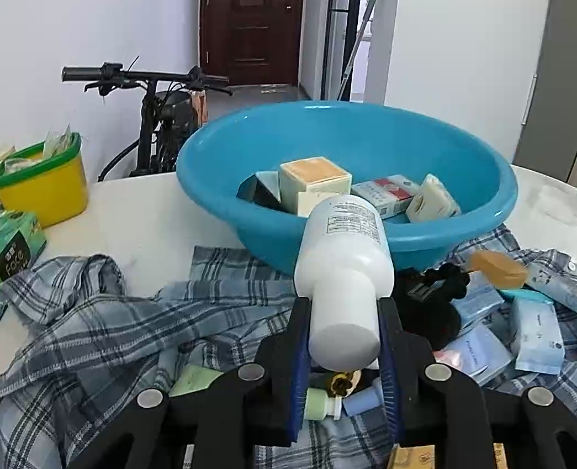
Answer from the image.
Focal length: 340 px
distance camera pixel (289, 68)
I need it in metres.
3.78 m.
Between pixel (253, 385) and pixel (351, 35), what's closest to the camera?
Pixel (253, 385).
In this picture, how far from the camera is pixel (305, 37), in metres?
3.38 m.
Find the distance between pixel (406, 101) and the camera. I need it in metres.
1.49 m.
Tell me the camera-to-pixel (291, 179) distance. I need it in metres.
0.36 m.
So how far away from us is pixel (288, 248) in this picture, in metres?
0.25 m.
